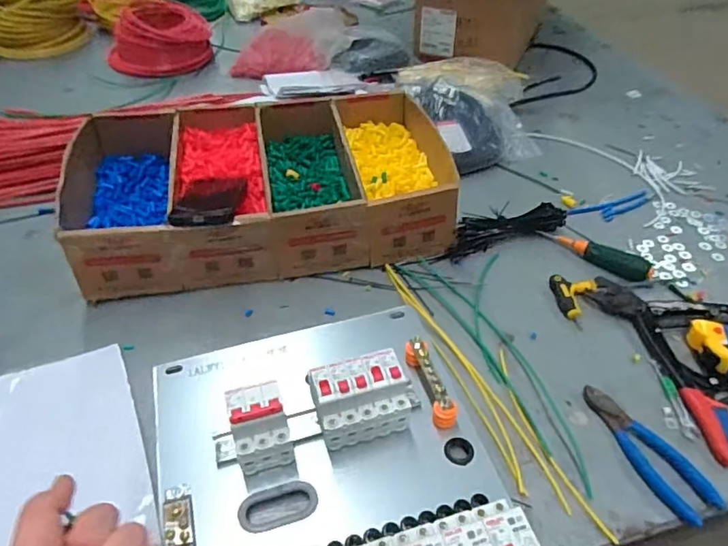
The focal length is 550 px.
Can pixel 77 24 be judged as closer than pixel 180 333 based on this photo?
No

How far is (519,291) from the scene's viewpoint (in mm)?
753

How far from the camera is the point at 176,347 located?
0.664 meters

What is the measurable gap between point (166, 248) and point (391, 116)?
459 mm

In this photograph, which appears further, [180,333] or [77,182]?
[77,182]

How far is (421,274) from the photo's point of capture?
0.769 meters

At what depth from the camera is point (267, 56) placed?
1268 millimetres

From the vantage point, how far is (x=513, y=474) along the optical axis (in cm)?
55.0

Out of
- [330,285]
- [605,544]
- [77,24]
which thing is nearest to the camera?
[605,544]

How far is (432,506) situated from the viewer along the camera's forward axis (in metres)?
0.518

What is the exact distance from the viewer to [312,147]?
93.2 cm

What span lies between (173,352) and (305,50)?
845 mm

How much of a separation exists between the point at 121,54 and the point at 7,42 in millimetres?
295

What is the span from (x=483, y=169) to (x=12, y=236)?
0.772m

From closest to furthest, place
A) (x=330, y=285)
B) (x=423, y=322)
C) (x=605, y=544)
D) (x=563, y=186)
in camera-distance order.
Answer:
(x=605, y=544) < (x=423, y=322) < (x=330, y=285) < (x=563, y=186)

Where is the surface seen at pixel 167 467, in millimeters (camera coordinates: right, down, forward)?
(-196, 193, 543)

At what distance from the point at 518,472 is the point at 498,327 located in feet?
0.657

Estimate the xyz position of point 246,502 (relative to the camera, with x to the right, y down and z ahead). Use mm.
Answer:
(-110, 216, 515)

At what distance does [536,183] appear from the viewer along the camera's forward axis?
3.140 ft

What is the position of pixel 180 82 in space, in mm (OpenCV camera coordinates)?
(-432, -449, 1284)

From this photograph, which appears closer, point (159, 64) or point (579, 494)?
point (579, 494)

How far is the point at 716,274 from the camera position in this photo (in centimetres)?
79.5

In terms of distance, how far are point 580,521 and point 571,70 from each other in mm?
1110
